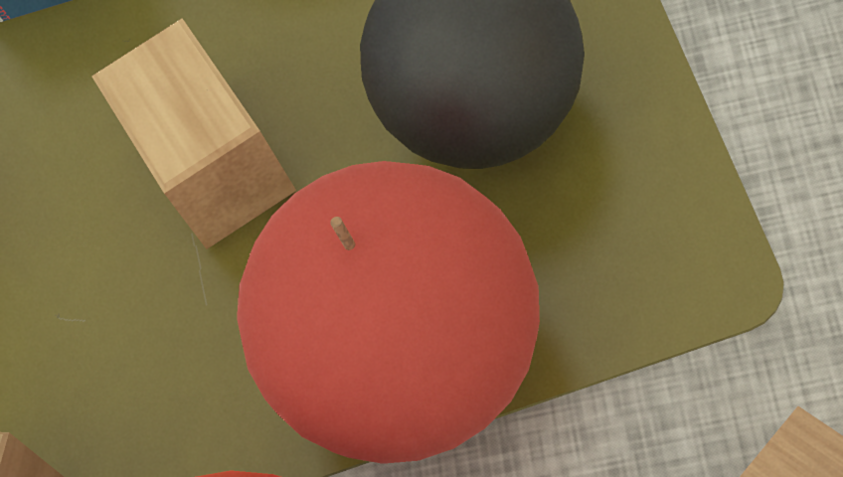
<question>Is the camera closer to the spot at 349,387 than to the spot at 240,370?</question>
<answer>Yes.</answer>
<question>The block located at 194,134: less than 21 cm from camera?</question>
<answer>No.</answer>
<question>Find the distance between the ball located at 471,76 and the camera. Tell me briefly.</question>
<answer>Maybe 36.8 cm.</answer>
